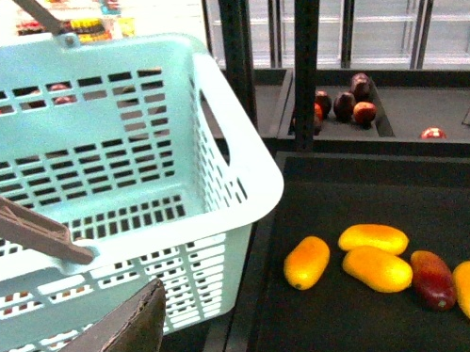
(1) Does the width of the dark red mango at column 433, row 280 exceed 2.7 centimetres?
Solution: yep
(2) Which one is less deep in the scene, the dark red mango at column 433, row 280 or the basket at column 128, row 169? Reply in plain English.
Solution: Should be the basket.
